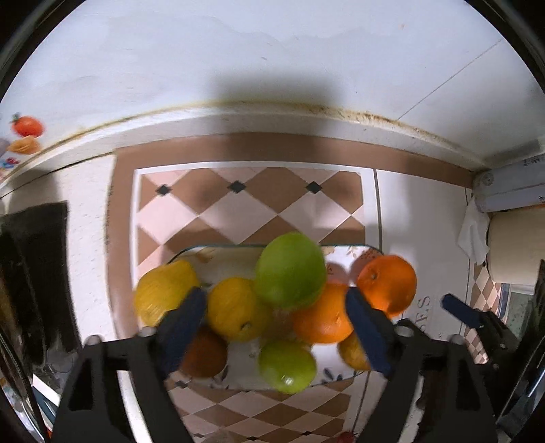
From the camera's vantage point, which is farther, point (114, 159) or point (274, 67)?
point (114, 159)

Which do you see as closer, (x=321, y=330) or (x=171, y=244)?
(x=321, y=330)

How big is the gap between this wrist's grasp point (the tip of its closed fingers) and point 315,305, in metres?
0.051

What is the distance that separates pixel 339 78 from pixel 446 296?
24.4cm

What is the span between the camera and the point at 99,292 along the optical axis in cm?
18.5

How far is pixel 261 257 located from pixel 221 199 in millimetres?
94

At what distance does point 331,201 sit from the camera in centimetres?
22.5

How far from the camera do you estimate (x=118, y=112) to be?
158 mm

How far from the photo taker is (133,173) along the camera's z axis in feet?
0.661

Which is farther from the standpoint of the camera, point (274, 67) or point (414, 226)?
point (414, 226)

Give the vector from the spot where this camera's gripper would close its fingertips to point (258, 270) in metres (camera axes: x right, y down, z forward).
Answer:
(-0.011, -0.007, 0.016)

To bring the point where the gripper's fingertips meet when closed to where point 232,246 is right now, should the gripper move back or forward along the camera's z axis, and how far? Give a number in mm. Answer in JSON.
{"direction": "forward", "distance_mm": 60}

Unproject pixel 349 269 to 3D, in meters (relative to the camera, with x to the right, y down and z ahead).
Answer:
(0.080, 0.040, 0.210)

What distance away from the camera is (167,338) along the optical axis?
0.069m

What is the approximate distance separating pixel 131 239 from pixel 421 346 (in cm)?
26.3

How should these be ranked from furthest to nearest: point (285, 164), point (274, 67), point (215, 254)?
point (285, 164) > point (215, 254) > point (274, 67)

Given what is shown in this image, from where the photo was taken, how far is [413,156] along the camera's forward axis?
0.247 meters

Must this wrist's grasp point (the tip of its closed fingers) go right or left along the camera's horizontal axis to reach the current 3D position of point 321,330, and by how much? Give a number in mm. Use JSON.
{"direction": "right", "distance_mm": 41}

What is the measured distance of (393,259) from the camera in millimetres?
159

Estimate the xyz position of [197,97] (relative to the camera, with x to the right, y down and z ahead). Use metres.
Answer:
(-0.077, -0.135, 0.169)

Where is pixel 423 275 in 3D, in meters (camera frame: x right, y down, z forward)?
(0.210, 0.062, 0.234)

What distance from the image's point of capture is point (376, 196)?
0.233 metres

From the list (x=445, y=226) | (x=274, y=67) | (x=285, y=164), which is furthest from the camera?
(x=445, y=226)

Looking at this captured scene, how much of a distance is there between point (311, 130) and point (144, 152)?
0.659 feet

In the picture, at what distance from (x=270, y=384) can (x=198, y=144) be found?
0.259 metres

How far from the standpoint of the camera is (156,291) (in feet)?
0.417

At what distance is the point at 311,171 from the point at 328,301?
0.141 m
